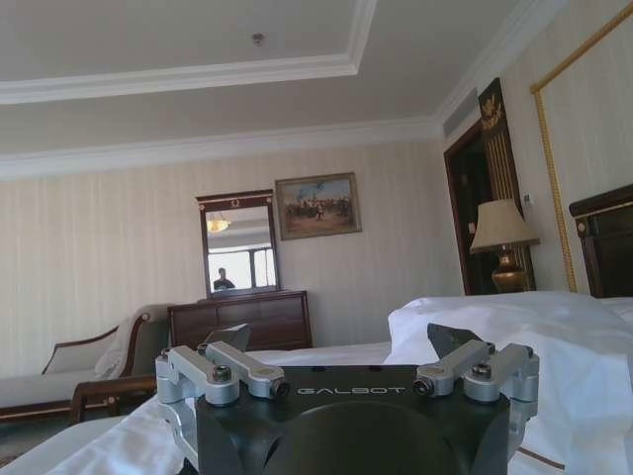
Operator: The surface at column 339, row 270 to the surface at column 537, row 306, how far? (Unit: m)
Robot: Around 3.09 metres
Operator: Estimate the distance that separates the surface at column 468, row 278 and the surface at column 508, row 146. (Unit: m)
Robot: Around 1.40 metres
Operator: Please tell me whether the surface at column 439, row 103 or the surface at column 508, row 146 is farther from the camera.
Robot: The surface at column 439, row 103
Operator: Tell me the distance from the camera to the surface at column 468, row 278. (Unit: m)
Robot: Around 3.77 metres
